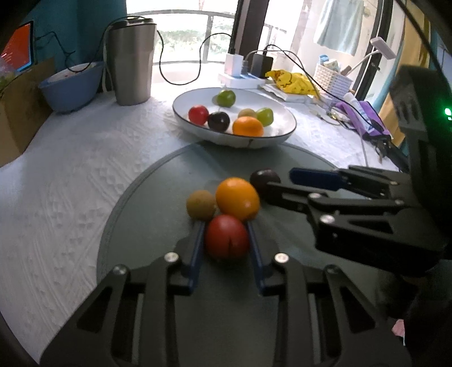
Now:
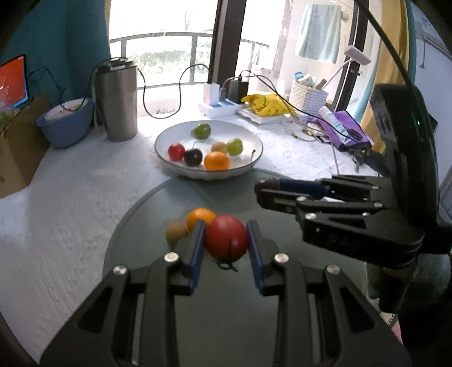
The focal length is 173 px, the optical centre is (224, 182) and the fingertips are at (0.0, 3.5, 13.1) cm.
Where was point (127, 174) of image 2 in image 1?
[136, 138]
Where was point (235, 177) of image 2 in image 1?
[266, 149]
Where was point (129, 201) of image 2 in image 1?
[137, 168]
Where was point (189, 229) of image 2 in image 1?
[217, 203]
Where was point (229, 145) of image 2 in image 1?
[259, 113]
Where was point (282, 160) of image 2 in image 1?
[312, 139]
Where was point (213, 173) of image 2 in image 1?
[244, 139]
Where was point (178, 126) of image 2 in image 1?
[199, 90]
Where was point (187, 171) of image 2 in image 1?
[213, 135]
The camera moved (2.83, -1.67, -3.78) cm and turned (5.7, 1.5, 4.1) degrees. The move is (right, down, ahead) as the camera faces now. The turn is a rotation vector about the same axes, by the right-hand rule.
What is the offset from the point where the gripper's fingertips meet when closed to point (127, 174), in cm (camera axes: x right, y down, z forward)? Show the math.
Match in image 1: (136, 138)
Lens distortion: too large to triangulate
Estimated depth ≈ 23.8 cm
Right of the camera ≈ -15.0 cm
Down from the camera ≈ -1.2 cm
Offset = (right, down, depth) - fingertips = (-15.0, -1.2, 23.8) - (0.0, 3.5, 13.1) = (-15.0, -4.7, 10.7) cm
If I closed now, would that point be between the fingertips? no
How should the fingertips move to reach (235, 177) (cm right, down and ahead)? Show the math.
Match in image 1: (266, 149)
Lens distortion: small
With the camera's turn undone = (266, 149) rotated by (-5.7, -1.5, -4.1) degrees = (259, 164)
Disparity in x = 259 - 235 = 24 px
Pixels from centre = 259 - 224 = 35 px
Depth = (focal length * move right - pixels from centre * move ahead) / disparity = (173 * 2.83 - 35 * (-3.78)) / 24 = (489.59 - (-132.3)) / 24 = 621.89 / 24 = 25.9 cm
Right of the camera = (x - centre x) * depth / focal length = (235 - 224) * 25.9 / 173 = 1.6 cm
Down from the camera = (y - centre y) * depth / focal length = (177 - 182) * 25.9 / 173 = -0.7 cm
Offset = (right, down, depth) - fingertips = (1.6, -0.7, 25.9) - (0.0, 3.5, 13.1) = (1.6, -4.2, 12.8) cm
If I closed now, would that point be between the fingertips? no
